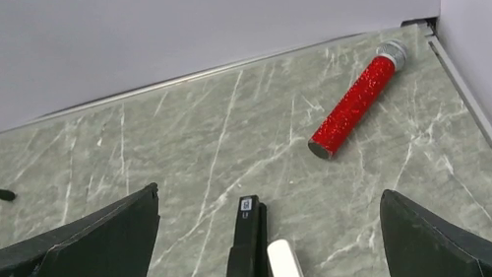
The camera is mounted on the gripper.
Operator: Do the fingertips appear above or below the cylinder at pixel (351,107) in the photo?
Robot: below
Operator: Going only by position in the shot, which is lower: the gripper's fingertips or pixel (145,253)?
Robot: pixel (145,253)
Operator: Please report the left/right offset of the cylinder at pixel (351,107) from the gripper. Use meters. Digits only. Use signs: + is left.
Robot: -0.103
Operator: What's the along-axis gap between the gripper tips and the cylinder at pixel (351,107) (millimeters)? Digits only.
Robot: 321
